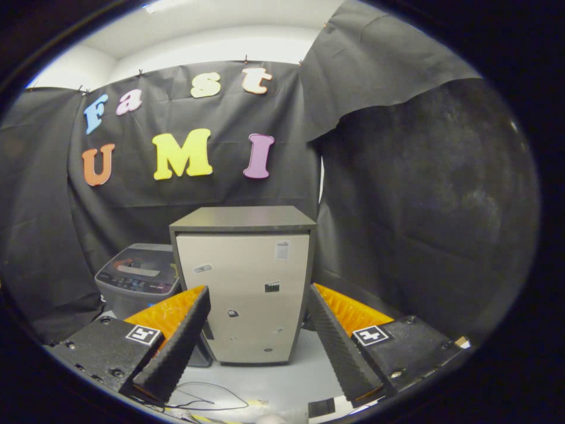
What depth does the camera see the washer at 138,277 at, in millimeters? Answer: Approx. 481 mm.
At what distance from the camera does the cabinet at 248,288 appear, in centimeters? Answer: Approx. 50.9 cm.
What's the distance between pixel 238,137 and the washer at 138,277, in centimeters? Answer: Approx. 95.4 cm.
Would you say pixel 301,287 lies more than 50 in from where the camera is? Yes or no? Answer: No.
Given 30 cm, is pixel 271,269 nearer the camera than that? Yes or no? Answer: No.
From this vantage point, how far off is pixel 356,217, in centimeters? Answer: Approx. 81.2 cm.
